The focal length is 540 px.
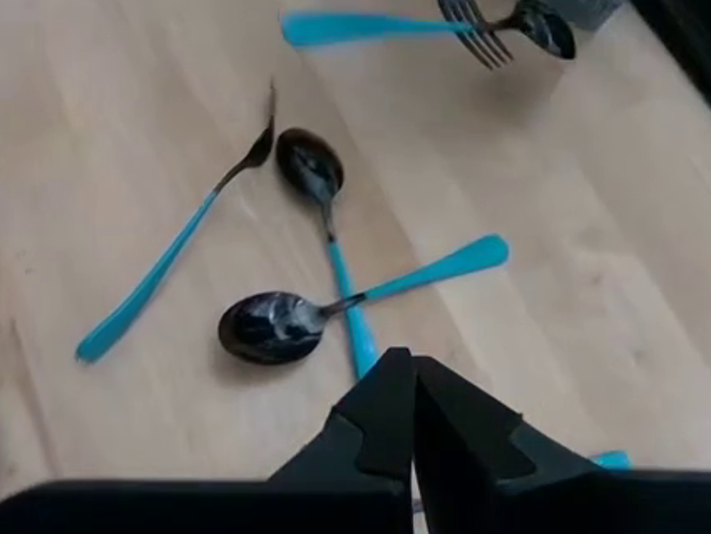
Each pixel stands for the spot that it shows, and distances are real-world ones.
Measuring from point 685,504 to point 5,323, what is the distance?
0.825 feet

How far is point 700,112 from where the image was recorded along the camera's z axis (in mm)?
412

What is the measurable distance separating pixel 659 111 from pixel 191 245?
35.2 centimetres

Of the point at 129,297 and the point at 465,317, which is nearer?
the point at 129,297

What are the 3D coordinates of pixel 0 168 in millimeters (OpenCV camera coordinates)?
(-163, -45, 250)

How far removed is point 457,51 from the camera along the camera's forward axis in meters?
0.366

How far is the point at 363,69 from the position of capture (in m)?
0.336

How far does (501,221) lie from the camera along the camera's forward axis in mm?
316

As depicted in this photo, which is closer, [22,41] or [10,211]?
[10,211]

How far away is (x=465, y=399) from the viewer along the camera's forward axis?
79mm

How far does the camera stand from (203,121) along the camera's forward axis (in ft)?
0.951

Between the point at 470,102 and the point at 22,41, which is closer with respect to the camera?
the point at 22,41

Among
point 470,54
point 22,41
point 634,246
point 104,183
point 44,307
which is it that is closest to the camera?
point 44,307

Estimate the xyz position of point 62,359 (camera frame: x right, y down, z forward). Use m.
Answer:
(-0.121, 0.038, 0.224)

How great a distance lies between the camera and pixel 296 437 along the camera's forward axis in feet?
0.774

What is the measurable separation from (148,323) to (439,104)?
21.7cm

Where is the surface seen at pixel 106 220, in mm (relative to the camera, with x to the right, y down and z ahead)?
(-116, -22, 254)

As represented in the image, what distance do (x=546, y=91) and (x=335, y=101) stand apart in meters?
0.156

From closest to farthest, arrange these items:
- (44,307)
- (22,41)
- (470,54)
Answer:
(44,307) < (22,41) < (470,54)

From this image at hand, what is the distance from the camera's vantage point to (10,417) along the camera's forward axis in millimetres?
210

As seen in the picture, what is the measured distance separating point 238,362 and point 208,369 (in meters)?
0.013

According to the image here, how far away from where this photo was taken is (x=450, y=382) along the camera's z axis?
8.7 cm

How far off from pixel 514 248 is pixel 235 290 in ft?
0.521
